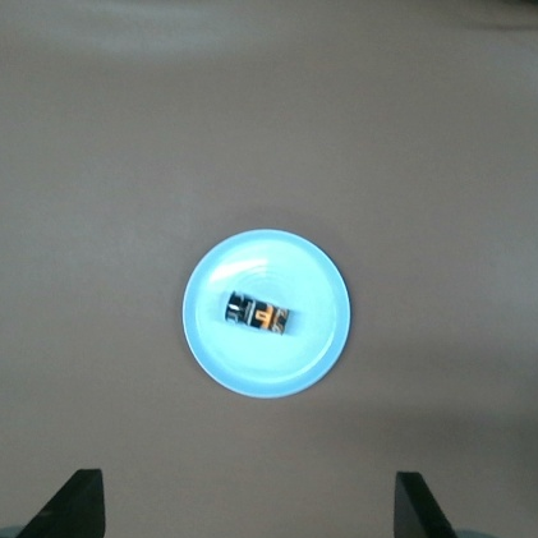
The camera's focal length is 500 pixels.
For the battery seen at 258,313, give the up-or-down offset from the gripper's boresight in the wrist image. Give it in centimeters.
2.8 up
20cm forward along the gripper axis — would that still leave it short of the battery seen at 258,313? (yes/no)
Yes.
